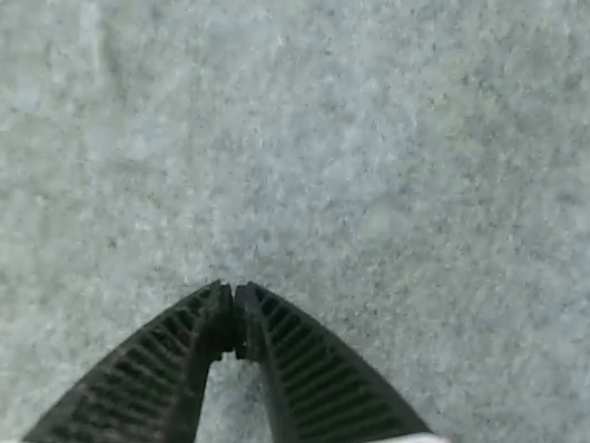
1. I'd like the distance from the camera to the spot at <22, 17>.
13.2 cm.
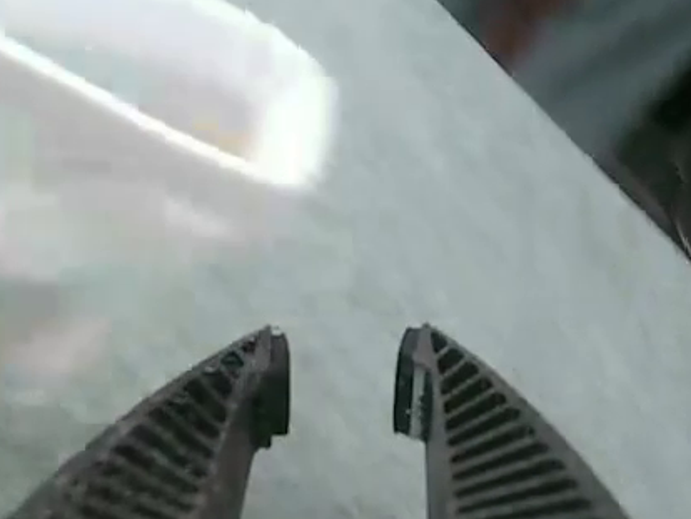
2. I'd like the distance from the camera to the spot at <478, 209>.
50.0 cm.
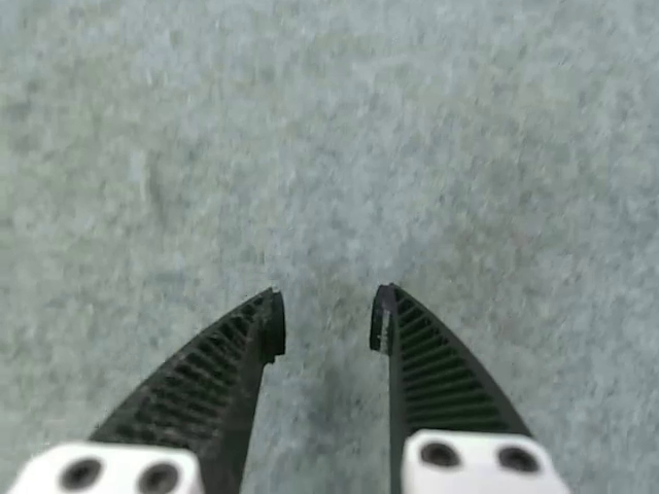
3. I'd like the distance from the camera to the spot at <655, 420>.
16.4 cm.
